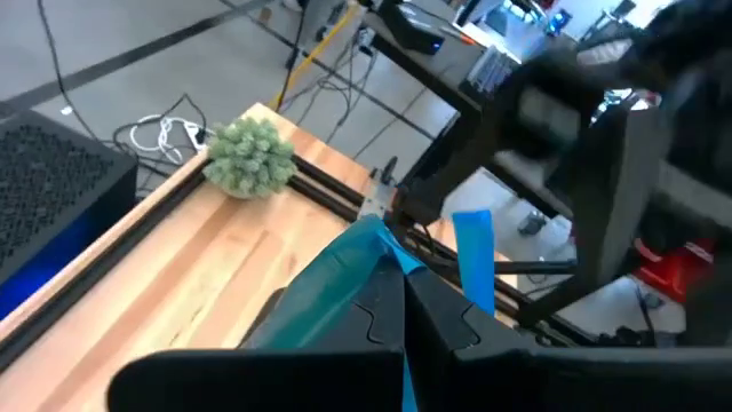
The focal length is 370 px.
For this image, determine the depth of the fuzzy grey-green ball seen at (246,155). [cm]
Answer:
The estimated depth of the fuzzy grey-green ball seen at (246,155) from the camera is 59.2 cm.
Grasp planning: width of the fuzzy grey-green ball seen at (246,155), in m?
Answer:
For the fuzzy grey-green ball seen at (246,155), the width is 0.139 m.
